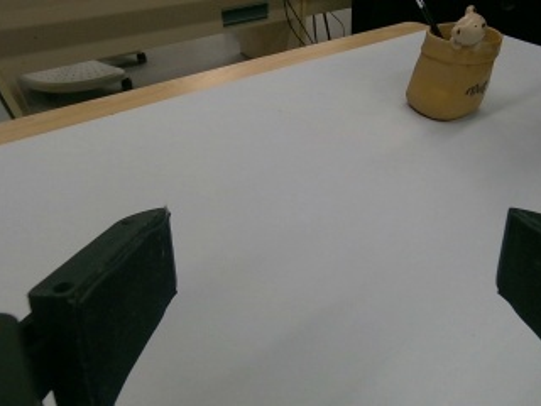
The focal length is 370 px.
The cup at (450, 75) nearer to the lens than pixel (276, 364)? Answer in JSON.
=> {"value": false}
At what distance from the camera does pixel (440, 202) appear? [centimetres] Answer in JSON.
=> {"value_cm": 28.0}
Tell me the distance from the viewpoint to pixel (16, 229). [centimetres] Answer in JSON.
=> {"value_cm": 27.8}
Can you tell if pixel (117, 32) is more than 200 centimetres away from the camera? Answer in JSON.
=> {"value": false}
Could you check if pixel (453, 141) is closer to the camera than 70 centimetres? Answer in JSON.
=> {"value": true}
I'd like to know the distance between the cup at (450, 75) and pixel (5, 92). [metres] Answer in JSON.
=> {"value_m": 1.370}
